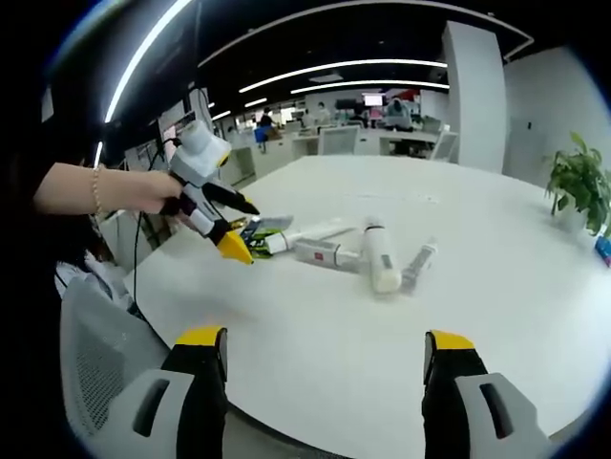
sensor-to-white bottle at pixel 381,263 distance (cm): 27
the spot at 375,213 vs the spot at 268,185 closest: spot at 375,213
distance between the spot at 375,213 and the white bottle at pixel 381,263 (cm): 23
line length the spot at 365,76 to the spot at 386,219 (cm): 587
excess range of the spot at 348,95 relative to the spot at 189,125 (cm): 432
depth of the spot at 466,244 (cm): 33
